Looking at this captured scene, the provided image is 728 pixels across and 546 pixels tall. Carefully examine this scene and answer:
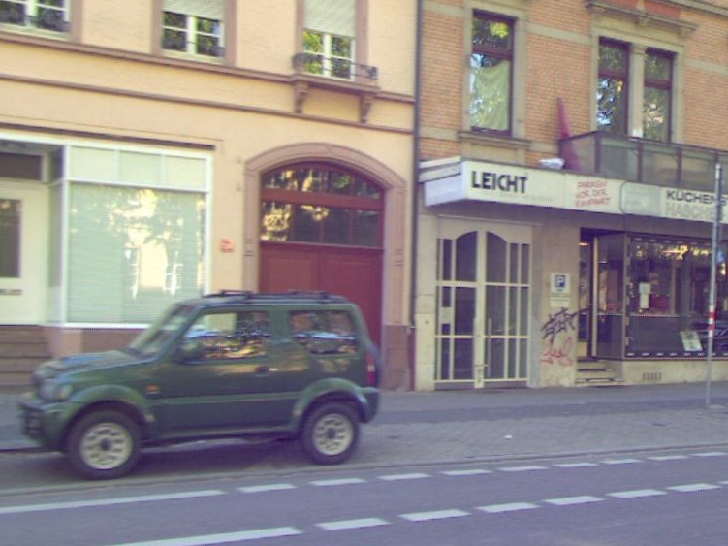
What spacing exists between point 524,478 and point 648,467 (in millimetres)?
1513

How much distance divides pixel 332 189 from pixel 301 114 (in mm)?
1356

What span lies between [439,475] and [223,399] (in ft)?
7.53

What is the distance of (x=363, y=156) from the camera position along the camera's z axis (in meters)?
17.1

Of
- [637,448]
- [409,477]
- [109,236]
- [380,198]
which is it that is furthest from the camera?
[380,198]

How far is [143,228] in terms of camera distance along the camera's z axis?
51.4ft

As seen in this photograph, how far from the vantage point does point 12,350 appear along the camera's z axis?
599 inches

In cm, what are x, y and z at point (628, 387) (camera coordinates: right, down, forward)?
(488, 201, 1705)

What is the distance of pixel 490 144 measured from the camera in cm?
1824

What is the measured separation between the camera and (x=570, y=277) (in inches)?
748

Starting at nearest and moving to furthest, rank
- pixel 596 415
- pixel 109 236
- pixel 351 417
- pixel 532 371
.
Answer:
pixel 351 417 → pixel 596 415 → pixel 109 236 → pixel 532 371

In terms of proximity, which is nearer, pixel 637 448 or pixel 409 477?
pixel 409 477

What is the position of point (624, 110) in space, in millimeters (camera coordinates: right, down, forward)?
(5538, -3326, 19863)

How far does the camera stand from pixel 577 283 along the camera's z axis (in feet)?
76.9

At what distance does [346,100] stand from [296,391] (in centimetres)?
816

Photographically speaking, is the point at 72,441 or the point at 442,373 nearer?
the point at 72,441

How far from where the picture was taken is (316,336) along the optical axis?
10.5m

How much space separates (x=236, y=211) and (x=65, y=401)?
295 inches

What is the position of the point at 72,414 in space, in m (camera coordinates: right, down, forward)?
(-2.62, 1.25, 9.12)

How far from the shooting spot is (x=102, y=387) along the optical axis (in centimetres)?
917

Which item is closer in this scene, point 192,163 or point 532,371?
point 192,163

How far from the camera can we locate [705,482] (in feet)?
27.3

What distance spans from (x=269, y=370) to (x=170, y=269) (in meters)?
6.39
